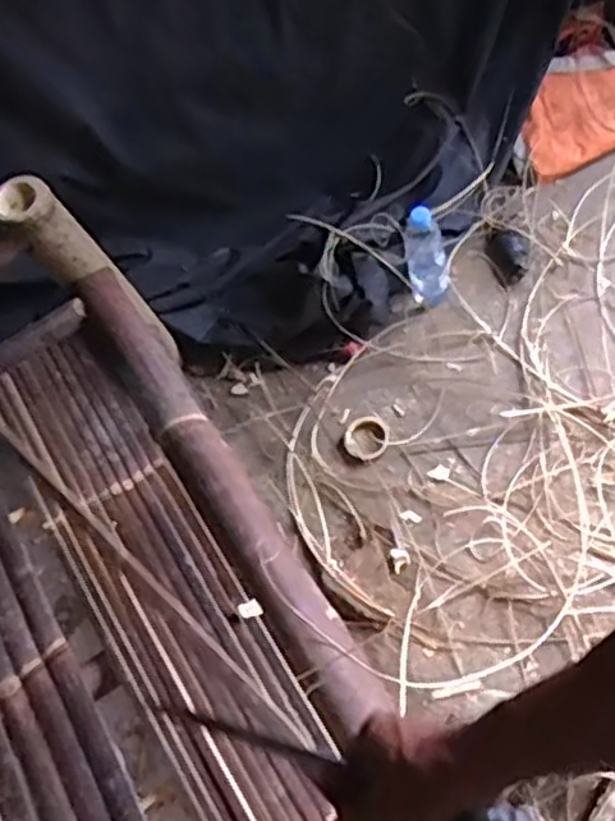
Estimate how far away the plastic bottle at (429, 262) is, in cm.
145.6
